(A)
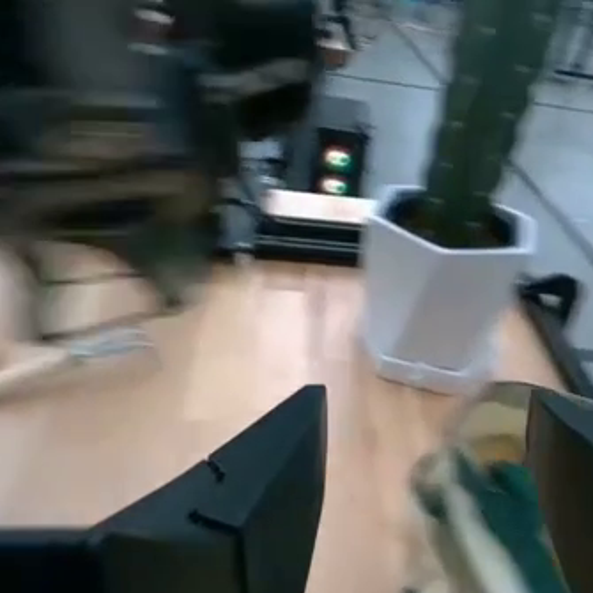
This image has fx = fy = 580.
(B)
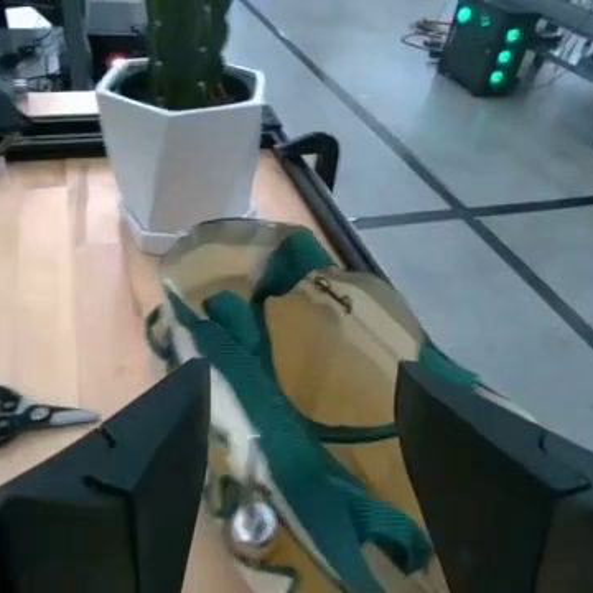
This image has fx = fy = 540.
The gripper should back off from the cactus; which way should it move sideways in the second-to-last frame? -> left
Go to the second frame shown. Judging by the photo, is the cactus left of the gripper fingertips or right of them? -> left
